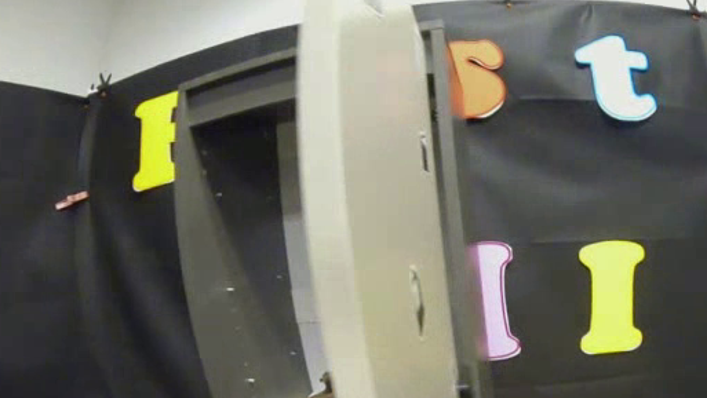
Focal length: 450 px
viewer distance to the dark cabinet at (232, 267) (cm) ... 69
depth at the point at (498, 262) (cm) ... 95
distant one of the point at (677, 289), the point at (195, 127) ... point at (677, 289)
